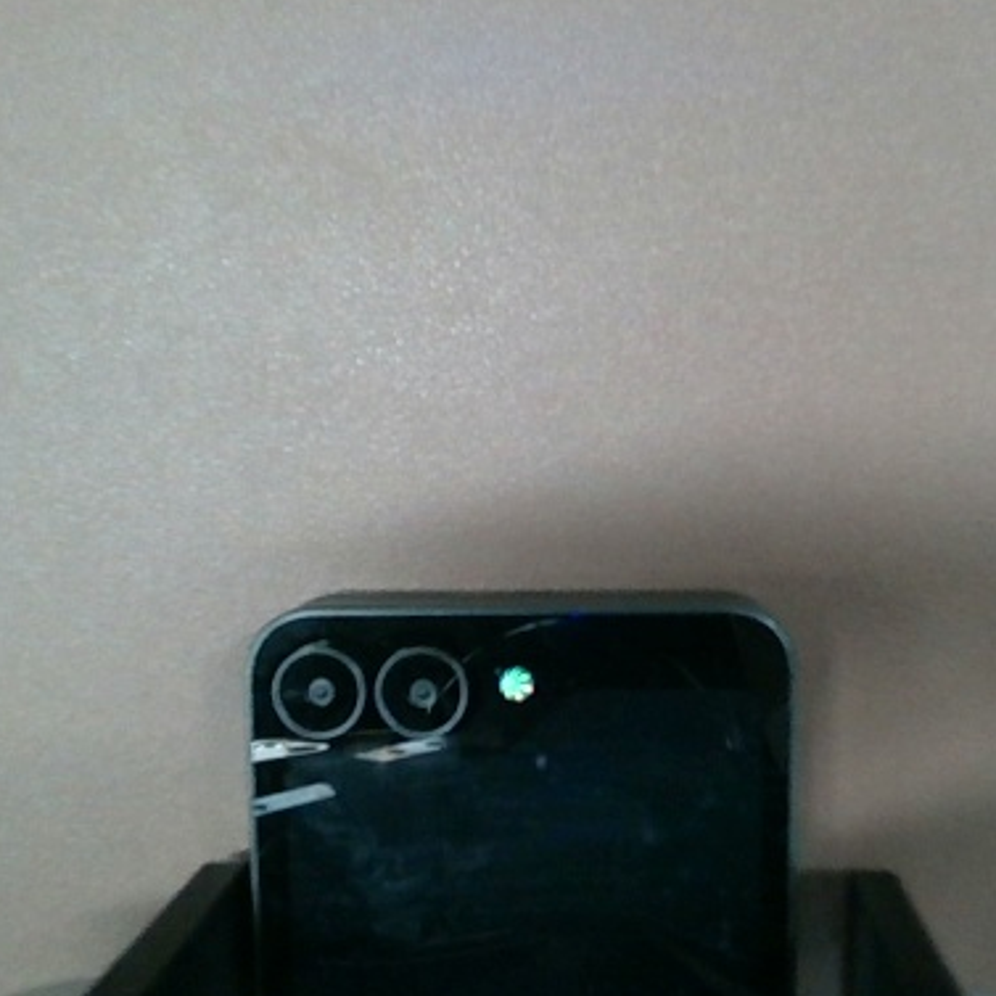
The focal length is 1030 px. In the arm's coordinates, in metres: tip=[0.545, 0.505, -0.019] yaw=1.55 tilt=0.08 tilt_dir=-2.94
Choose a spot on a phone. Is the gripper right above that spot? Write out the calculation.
Phone: pixel (524, 796)
Where the gripper would land: (560, 896)
Error right in the picture ~ -0.002 m
Error up in the picture ~ 0.026 m
Picture right, in the arm's axes = (cos(yaw), sin(yaw)) = (cos(1.55), sin(1.55)) = (0.021, 1.000)
Picture up, in the arm's axes = (-sin(yaw), cos(yaw)) = (-1.000, 0.021)
Move = error right * picture right + error up * picture up = -0.002 * (0.021, 1.000) + 0.026 * (-1.000, 0.021) = (-0.026, -0.001) m
Target = tip + move = (0.545, 0.505) + (-0.026, -0.001) = (0.519, 0.504) m
Length of the move = sqrt((-0.026)**2 + (-0.001)**2) = 0.026 m
Lined up (within 0.02 m)? 0.026 >= 0.02, so no
